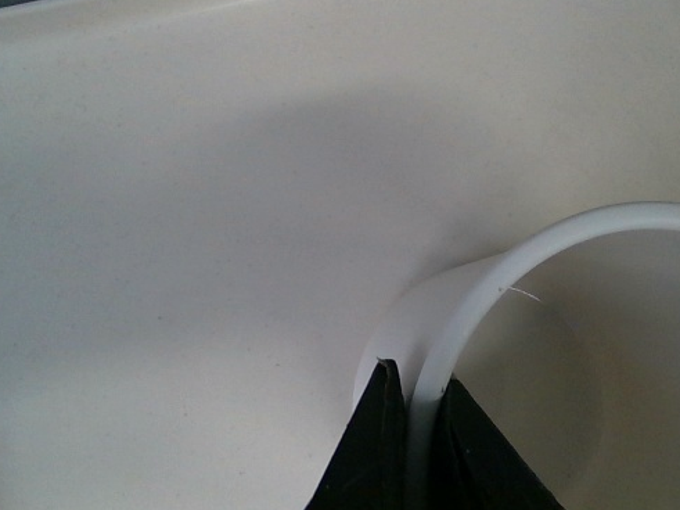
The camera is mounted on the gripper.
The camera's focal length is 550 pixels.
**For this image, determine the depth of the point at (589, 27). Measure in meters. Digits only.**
0.198

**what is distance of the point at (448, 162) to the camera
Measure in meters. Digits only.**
0.184

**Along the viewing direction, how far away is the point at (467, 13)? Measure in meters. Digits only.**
0.193

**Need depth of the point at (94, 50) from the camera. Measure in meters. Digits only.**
0.177

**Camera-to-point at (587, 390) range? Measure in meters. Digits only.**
0.168

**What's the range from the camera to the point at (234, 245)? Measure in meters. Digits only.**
0.173

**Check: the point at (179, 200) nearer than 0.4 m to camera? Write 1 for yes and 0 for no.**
1

